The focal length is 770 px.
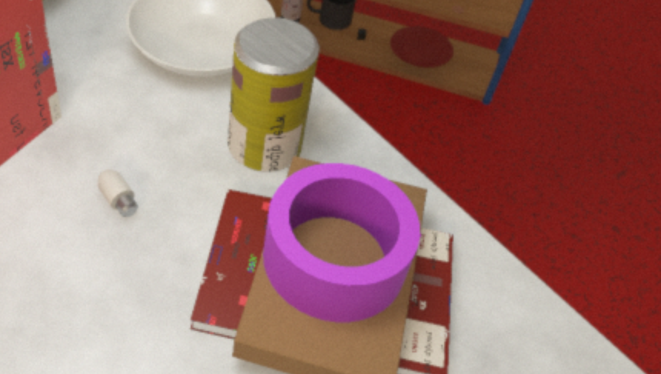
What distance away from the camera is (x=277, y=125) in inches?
24.47

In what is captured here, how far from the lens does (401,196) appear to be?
561 millimetres

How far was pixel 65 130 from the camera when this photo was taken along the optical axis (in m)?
0.667

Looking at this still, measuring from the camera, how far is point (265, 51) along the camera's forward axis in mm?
586

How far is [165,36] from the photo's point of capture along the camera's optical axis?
75.9 centimetres

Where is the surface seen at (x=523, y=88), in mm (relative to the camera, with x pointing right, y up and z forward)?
(443, 231, 1888)

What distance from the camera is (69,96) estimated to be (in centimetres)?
69.4

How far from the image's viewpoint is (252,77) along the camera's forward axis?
58.6 centimetres

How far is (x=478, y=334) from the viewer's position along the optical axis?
1.974 feet

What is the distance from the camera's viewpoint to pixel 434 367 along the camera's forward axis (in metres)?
0.562
